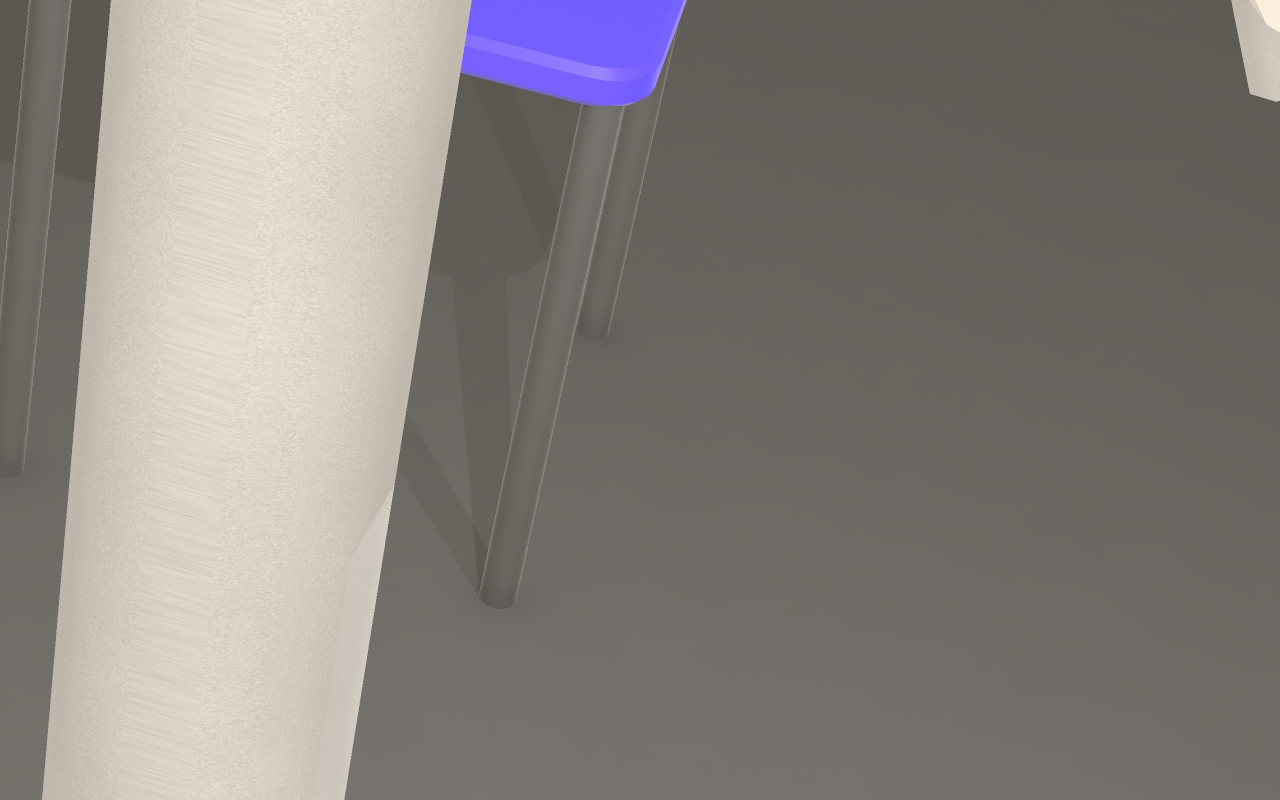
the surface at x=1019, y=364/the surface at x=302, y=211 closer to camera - The surface at x=302, y=211.
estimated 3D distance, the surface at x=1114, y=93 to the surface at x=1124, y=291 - 37 centimeters.
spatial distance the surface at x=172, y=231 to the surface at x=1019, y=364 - 215 centimeters.
